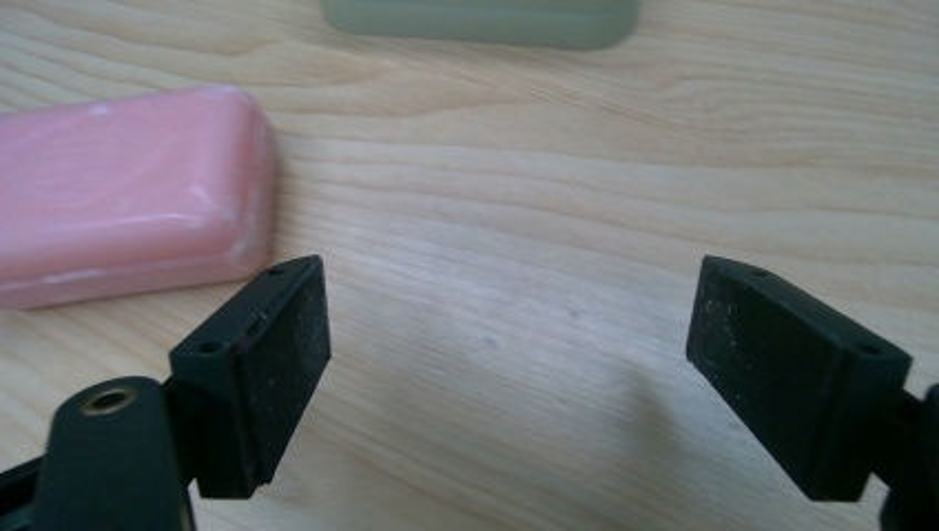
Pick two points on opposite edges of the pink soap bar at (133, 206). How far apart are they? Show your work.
True size ≈ 5.3 cm
Endpoints: (120, 101), (145, 291)
Apparent size = √((145 − 120)² + (291 − 101)²) = 192 px
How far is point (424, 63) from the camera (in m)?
0.173
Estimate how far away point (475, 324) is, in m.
0.123
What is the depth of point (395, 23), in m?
0.177
